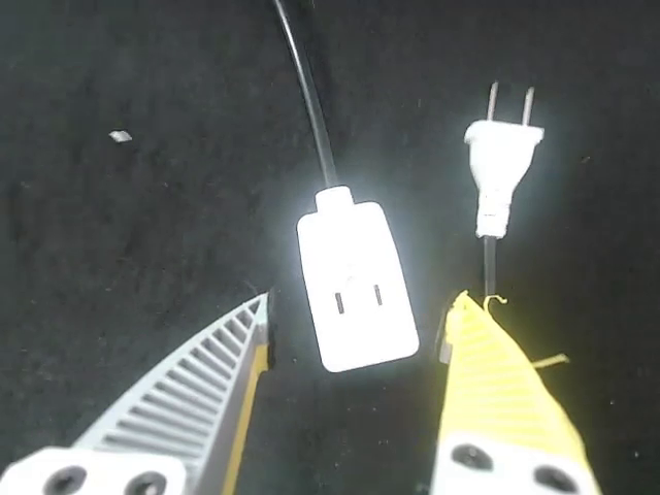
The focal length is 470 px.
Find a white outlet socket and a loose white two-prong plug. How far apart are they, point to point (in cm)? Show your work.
White outlet socket: pixel (356, 293), depth ≈ 13.8 cm
Loose white two-prong plug: pixel (502, 166), depth ≈ 16.2 cm
Gap in the image plane ≈ 6.6 cm
Depth gap = 16.2 − 13.8 = 2.4 cm
Total distance = √(gap in the image plane² + depth gap²) = √(6.6² + 2.4²) = 7.0 cm
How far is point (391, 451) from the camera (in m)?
0.15
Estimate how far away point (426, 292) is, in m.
0.16
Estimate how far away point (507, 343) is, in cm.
10.4
